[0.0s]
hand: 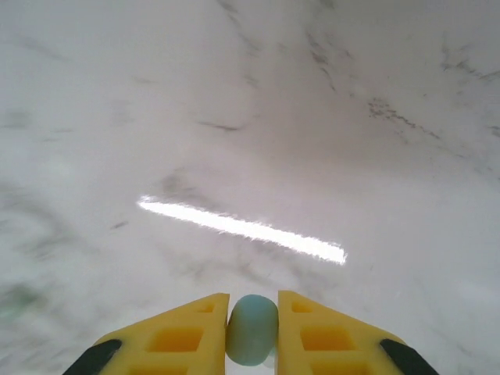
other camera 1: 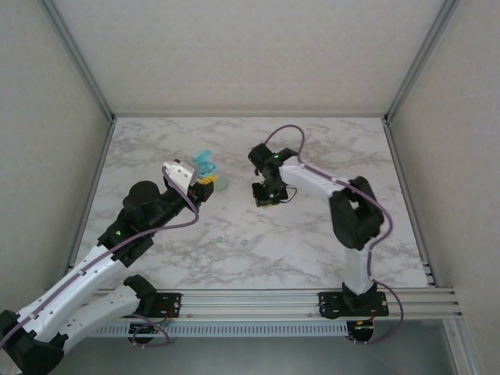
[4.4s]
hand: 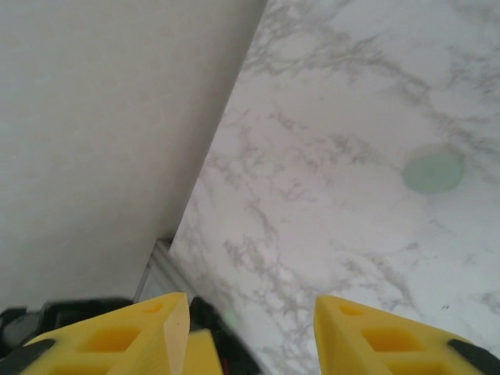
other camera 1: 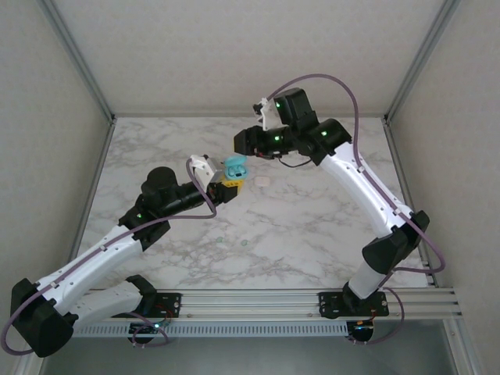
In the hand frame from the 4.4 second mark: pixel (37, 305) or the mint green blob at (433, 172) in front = The mint green blob at (433, 172).
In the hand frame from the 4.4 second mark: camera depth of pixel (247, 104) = 63 cm.
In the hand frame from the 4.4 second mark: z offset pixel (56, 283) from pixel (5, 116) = 16 cm.
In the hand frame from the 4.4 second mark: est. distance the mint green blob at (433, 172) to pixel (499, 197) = 7 cm.
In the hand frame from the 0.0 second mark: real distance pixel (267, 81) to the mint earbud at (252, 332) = 9 cm.
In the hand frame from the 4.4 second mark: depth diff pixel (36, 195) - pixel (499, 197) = 24 cm.
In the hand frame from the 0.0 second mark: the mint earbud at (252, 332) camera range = 8 cm.
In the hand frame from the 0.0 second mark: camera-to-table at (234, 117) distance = 13 cm.
